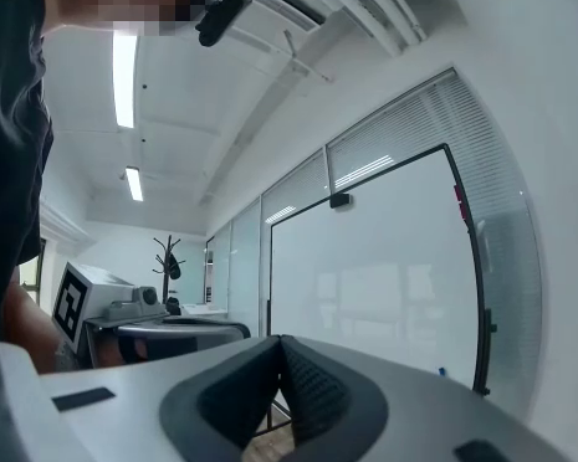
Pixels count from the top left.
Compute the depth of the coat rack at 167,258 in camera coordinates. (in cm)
174 cm
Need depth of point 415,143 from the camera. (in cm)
97 cm
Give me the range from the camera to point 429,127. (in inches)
35 in
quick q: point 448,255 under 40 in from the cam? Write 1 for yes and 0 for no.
1
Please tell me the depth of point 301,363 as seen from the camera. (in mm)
82 mm
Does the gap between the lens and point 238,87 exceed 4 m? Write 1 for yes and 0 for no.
0
